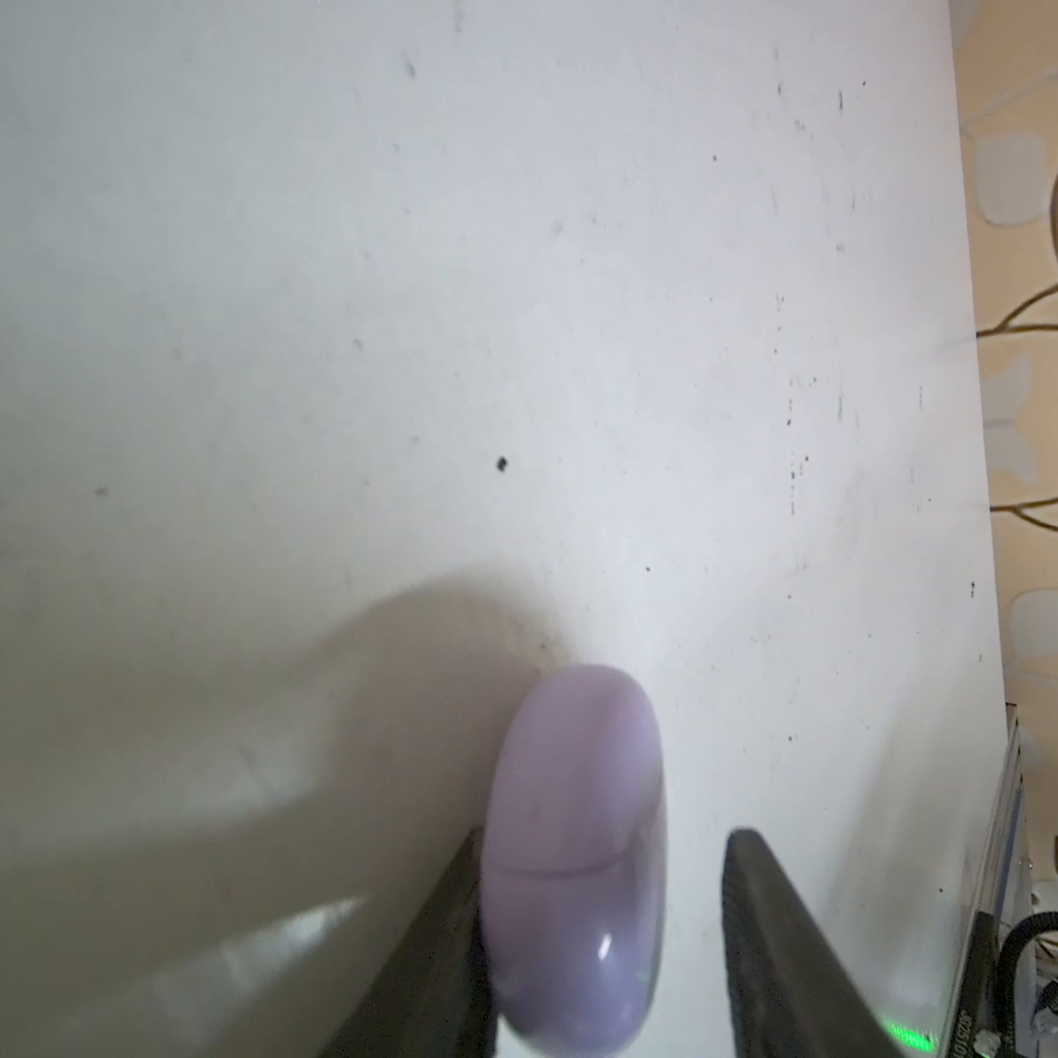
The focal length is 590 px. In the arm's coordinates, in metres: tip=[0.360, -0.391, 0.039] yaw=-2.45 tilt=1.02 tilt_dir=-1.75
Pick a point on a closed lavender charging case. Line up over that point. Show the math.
Closed lavender charging case: at (570, 853)
Where the gripper would land: (544, 834)
Offset right in the picture ≈ -0.021 m (measured in the arm's xy plane; from this camera angle, the point appears right of the landing spot)
Offset up in the picture ≈ 0.009 m (measured in the arm's xy plane; from this camera angle, the point appears below the landing spot)
Picture right, in the arm's axes = (cos(yaw), sin(yaw)) = (cos(-2.45), sin(-2.45)) = (-0.770, -0.638)
Picture up, in the arm's axes = (-sin(yaw), cos(yaw)) = (0.638, -0.770)
Move = offset right · picture right + offset up · picture up = -0.021 · (-0.770, -0.638) + 0.009 · (0.638, -0.770) = (0.022, 0.006) m
Target = tip + move = (0.360, -0.391) + (0.022, 0.006) = (0.382, -0.385) m
Length of the move = √(0.022² + 0.006²) = 0.023 m
Lined up before the move (within 0.02 m)? 0.023 ≥ 0.02, so no
